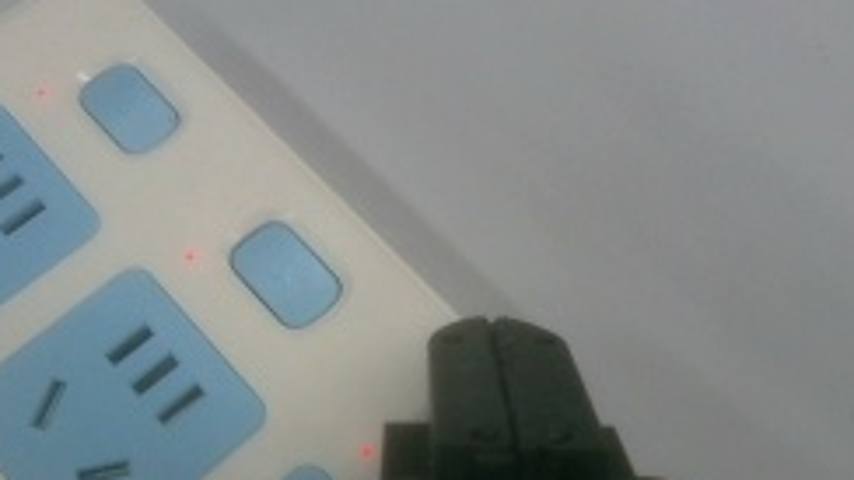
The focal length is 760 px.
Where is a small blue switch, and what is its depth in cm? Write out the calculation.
Pixel: (127, 106)
Edges: (106, 131), (153, 84)
Span in the image = √((153 - 106)² + (131 - 84)²) = 66 px
True span ≈ 1.2 cm
Depth = focal length · true span / span in the image = 760 · 1.2 / 66 = 13.8 cm
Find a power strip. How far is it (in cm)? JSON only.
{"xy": [141, 320], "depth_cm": 11.7}
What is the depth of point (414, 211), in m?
0.16
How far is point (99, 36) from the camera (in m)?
0.14
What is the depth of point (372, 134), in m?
0.16
